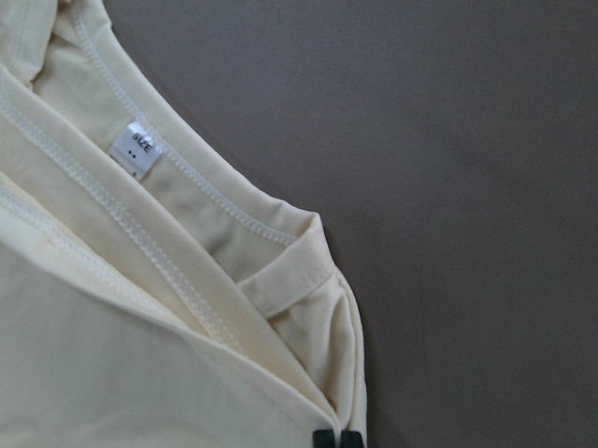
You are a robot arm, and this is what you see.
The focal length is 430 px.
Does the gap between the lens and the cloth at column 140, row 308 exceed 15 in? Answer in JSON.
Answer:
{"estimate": false}
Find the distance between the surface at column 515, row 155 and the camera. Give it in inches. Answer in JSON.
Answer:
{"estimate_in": 6.2}
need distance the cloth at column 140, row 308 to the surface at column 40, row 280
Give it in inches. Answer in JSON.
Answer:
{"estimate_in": 2.3}
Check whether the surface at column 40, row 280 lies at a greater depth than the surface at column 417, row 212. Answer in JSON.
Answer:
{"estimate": true}
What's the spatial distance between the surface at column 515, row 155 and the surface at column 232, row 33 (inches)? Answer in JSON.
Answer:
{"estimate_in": 4.8}
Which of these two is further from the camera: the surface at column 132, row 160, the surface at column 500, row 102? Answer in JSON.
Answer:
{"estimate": "surface at column 132, row 160"}
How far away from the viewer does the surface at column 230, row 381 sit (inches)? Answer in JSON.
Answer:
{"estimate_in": 6.7}
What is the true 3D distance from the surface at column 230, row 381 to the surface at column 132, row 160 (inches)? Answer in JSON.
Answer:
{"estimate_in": 4.0}
